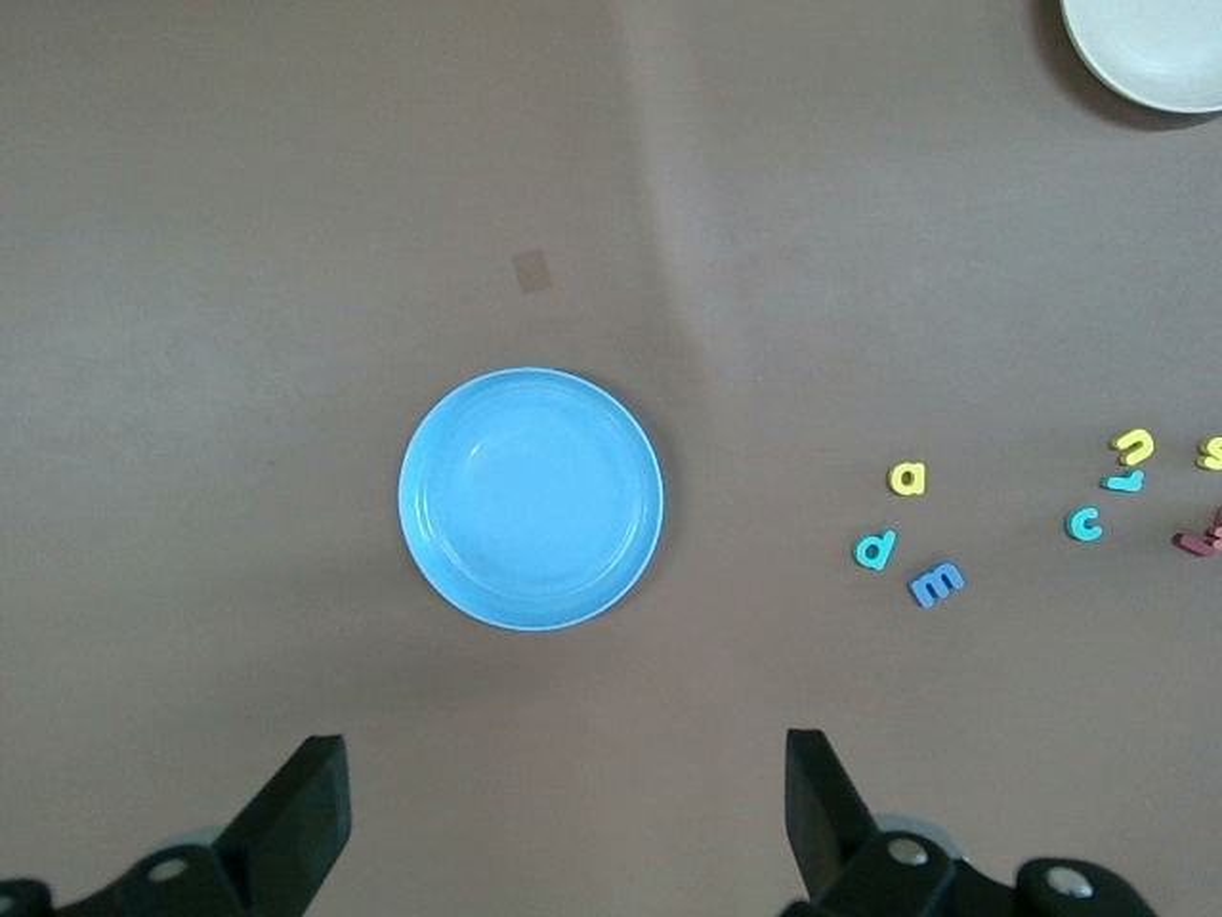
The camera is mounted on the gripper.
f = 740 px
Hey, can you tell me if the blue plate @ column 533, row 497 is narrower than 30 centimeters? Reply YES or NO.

YES

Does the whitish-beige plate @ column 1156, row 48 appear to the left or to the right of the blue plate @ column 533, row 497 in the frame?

right

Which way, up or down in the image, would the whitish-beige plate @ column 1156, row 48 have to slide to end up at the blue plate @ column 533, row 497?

down

